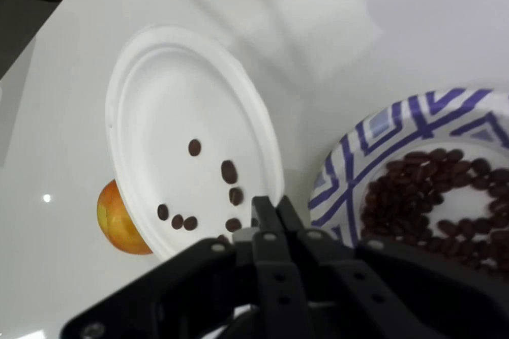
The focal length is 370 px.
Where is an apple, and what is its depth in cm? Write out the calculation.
Position in the image: (120, 222)
Opposite edges: (101, 191), (133, 254)
Size in the image = sqrt((133 - 101)^2 + (254 - 191)^2) = 71 px
Actual size ≈ 6.3 cm
Depth = focal length * actual size / size in the image = 370 * 6.3 / 71 = 32.8 cm
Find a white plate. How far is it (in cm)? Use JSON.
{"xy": [182, 110], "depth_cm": 20.6}
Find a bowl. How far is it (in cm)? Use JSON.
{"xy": [378, 131], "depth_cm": 22.5}
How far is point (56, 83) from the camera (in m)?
0.463
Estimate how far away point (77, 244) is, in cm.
45.5
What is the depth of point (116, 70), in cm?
20.9
